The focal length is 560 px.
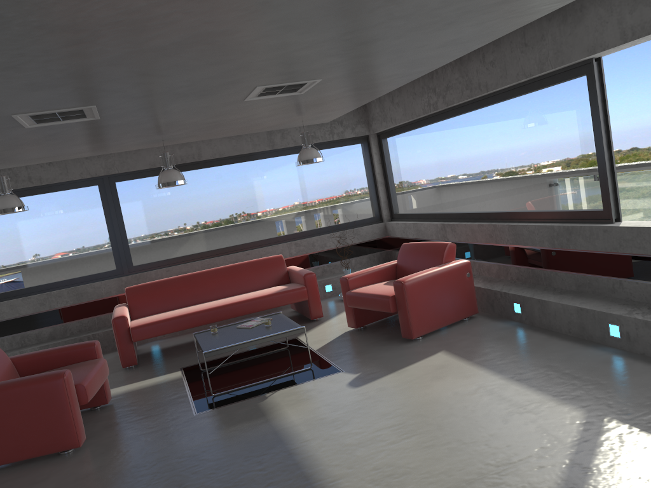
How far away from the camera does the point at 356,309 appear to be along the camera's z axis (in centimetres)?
666

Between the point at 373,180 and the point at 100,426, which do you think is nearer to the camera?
the point at 100,426

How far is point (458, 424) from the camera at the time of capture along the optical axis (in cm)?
388

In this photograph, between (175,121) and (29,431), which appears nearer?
(29,431)

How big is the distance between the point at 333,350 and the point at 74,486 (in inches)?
113

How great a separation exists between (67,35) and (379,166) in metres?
7.24

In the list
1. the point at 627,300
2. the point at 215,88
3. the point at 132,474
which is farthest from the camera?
the point at 627,300

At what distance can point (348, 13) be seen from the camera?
297 centimetres

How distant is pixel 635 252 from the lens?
190 inches

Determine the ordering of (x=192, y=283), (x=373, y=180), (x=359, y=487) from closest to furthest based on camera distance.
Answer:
(x=359, y=487)
(x=192, y=283)
(x=373, y=180)

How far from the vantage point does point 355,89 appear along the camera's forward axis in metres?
5.58

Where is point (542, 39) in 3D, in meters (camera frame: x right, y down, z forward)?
(2.06, -1.94, 5.35)

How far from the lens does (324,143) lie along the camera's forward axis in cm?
923

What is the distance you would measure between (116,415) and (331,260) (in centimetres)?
470

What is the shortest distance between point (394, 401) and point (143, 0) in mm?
3354

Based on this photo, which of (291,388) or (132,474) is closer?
(132,474)

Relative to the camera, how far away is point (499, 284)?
6446mm

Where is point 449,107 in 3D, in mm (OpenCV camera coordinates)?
(1578, -1740, 7159)

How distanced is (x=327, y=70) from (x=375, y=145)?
5137mm

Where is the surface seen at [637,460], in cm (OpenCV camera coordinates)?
(170, 118, 308)

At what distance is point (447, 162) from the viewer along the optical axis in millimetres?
7702

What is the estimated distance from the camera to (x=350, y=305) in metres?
6.51

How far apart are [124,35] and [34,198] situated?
616 centimetres
